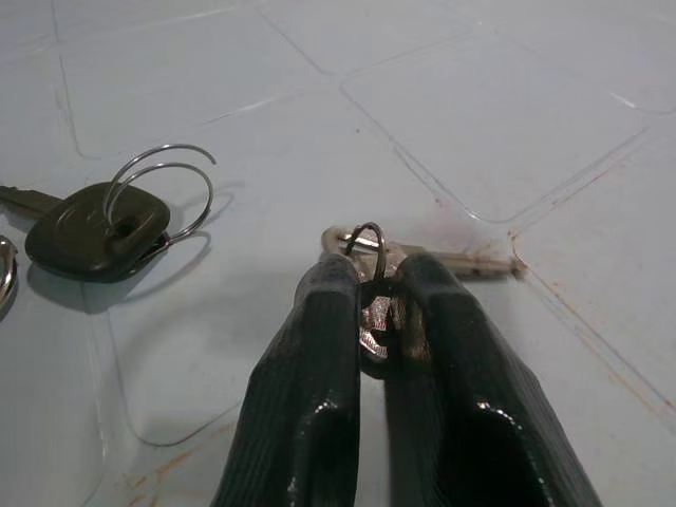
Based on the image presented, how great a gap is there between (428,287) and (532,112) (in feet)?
0.42

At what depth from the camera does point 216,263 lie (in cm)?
11.8

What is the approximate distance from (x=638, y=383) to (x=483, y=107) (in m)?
0.12

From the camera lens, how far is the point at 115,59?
21.1cm

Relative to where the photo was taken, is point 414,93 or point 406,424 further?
point 414,93

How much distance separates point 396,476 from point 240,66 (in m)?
0.19

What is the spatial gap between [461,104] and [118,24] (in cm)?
20.2

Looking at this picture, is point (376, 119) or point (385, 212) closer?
point (385, 212)

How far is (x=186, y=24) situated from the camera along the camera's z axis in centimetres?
24.2

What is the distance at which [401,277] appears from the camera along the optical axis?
0.317 ft

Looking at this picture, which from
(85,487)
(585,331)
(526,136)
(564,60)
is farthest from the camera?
(564,60)

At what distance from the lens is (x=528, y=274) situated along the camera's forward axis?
0.12 metres

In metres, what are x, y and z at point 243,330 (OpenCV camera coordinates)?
(-0.023, 0.020, 0.104)

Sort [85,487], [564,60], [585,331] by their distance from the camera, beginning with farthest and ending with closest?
1. [564,60]
2. [585,331]
3. [85,487]

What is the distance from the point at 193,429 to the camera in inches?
3.49

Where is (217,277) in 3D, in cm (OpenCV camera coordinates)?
(-3.2, 0.8, 11.5)

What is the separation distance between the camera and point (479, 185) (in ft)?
0.46

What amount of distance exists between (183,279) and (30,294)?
4.0 centimetres

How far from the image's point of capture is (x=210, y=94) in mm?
184

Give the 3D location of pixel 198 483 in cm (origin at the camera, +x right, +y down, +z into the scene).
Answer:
(-2.7, 4.6, 8.3)

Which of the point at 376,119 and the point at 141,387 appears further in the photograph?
the point at 376,119

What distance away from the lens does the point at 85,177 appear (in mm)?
144

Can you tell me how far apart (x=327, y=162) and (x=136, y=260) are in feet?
0.23
